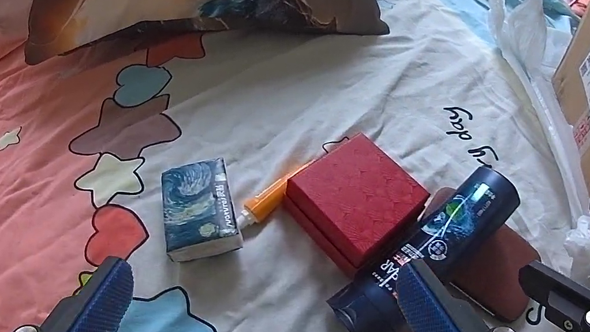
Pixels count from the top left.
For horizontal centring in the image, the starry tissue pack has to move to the right.
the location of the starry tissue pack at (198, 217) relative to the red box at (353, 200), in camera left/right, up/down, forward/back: 9 cm to the left, 1 cm down and 0 cm forward
